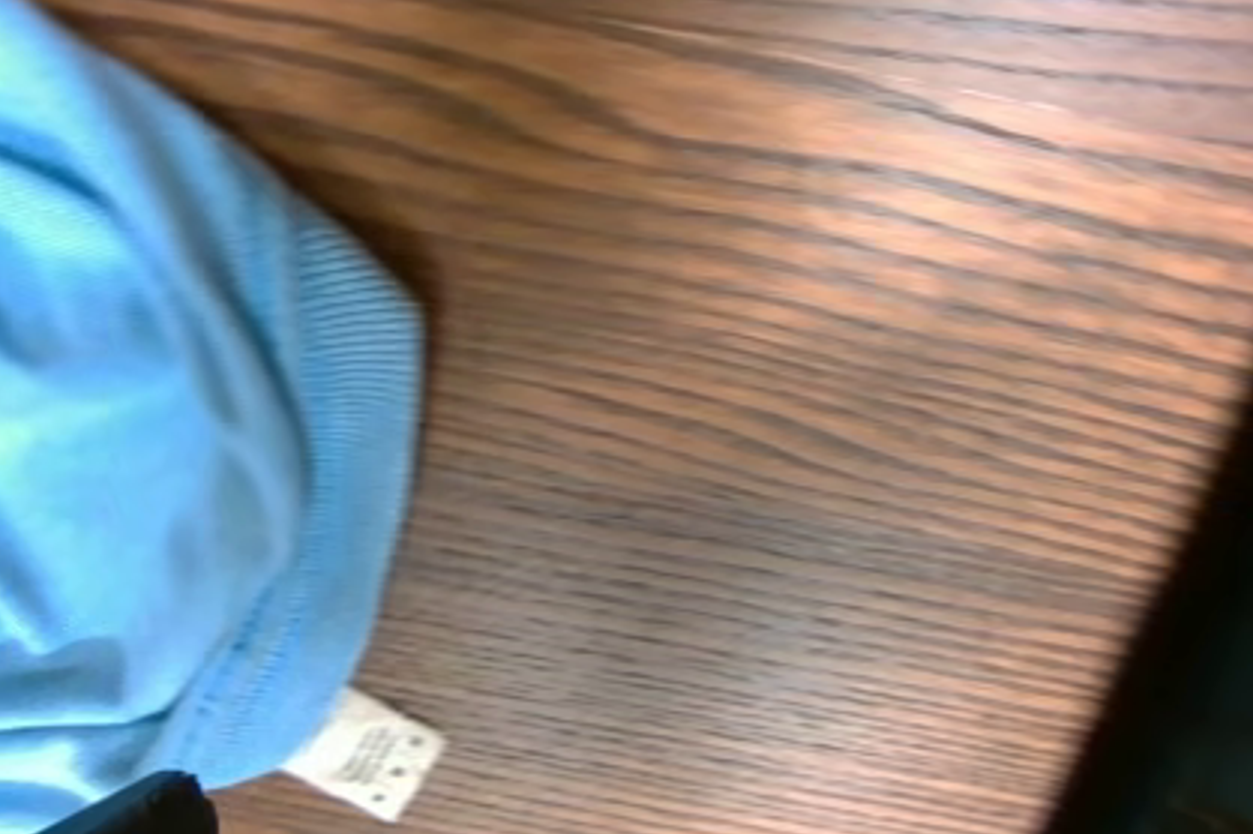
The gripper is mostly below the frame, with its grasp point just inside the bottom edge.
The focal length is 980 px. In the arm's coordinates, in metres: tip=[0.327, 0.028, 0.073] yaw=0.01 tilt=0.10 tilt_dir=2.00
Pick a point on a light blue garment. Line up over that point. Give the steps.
Light blue garment: at (73, 346)
Spot straight below the gripper: (699, 507)
Error right in the picture: about -0.101 m
Error up in the picture: about 0.030 m
Picture right, in the arm's axes = (cos(yaw), sin(yaw)) = (cos(0.01), sin(0.01)) = (1.000, 0.010)
Picture up, in the arm's axes = (-sin(yaw), cos(yaw)) = (-0.010, 1.000)
Move = error right * picture right + error up * picture up = -0.101 * (1.000, 0.010) + 0.030 * (-0.010, 1.000) = (-0.101, 0.029) m
New position = tip + move = (0.327, 0.028) + (-0.101, 0.029) = (0.226, 0.057) m
Distance to move = sqrt((-0.101)^2 + 0.029^2) = 0.105 m
Lined up before the move (within 0.02 m)? 0.105 >= 0.02, so no
